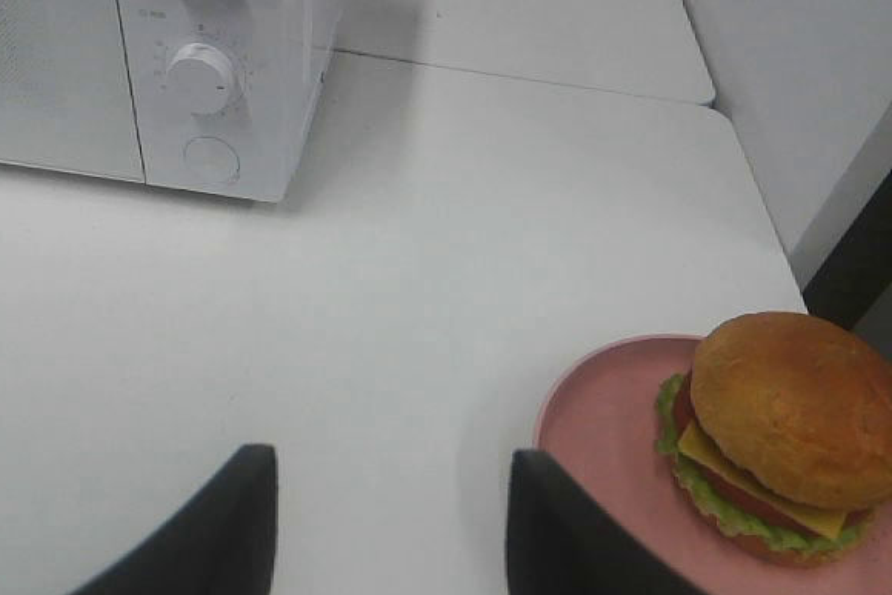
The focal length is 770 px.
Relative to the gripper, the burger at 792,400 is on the right.
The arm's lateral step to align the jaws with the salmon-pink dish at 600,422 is 0.111 m to the right.
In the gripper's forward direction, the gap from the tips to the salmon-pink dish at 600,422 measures 0.256 m.
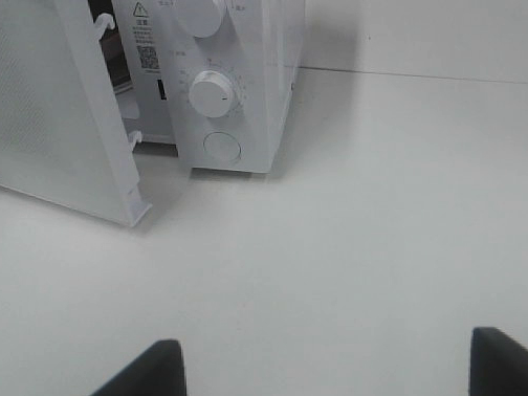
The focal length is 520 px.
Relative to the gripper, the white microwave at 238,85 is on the left.
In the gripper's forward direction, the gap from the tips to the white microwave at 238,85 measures 0.368 m.
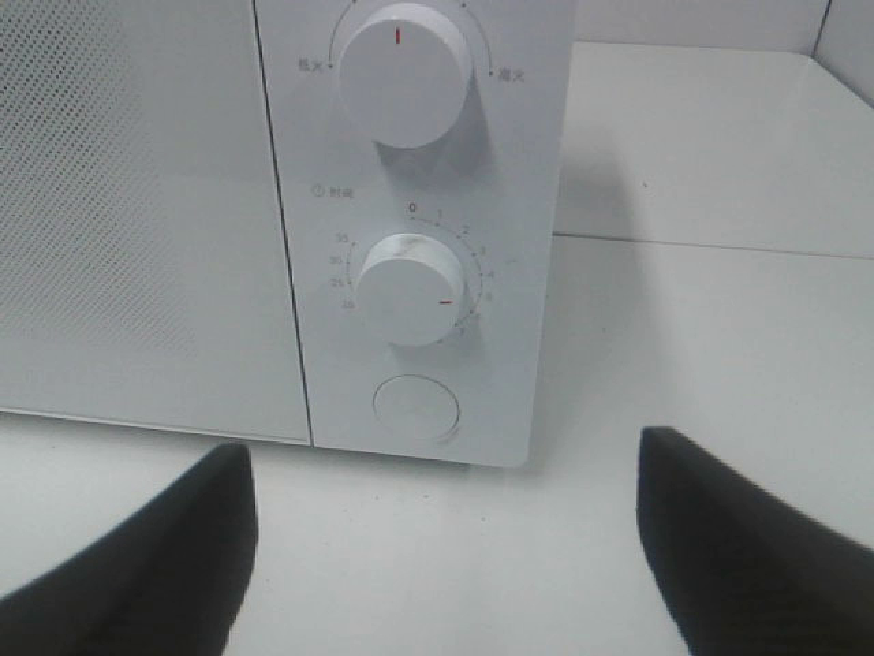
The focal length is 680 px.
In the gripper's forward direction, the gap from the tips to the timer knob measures 0.110 m.
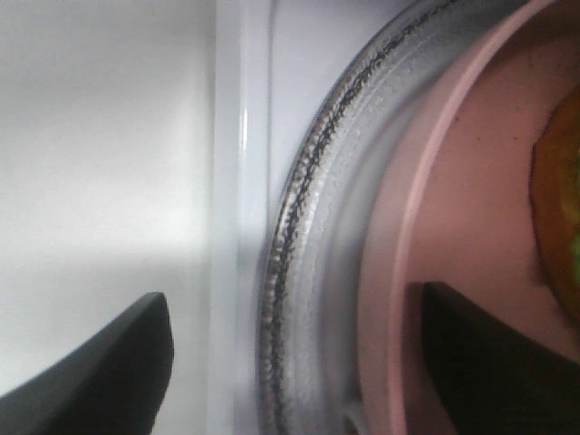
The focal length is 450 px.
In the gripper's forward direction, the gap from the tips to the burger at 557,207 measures 0.019 m.
